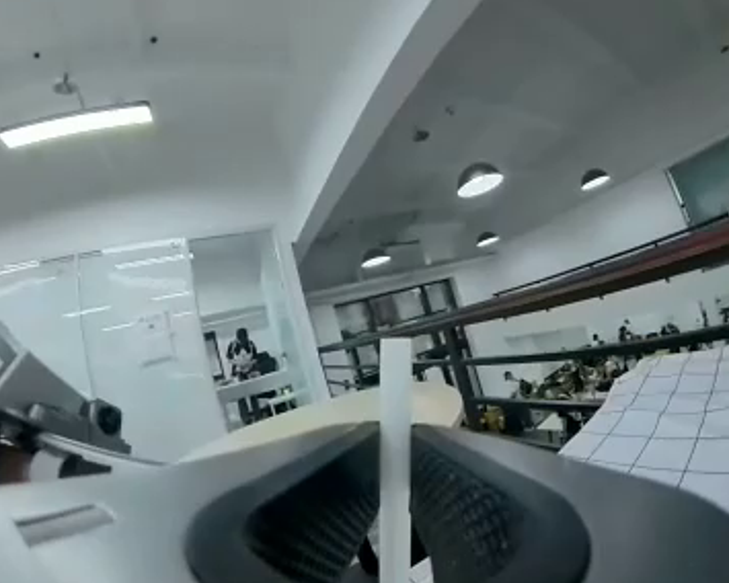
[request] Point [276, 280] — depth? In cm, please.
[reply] 335.3 cm
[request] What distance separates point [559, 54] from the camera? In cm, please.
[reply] 269.5 cm
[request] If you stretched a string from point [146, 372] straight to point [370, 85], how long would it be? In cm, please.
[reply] 291.2 cm
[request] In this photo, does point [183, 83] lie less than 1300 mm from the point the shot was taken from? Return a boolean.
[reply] false
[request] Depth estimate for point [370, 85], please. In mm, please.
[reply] 1416 mm
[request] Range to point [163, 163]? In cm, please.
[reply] 285.9 cm
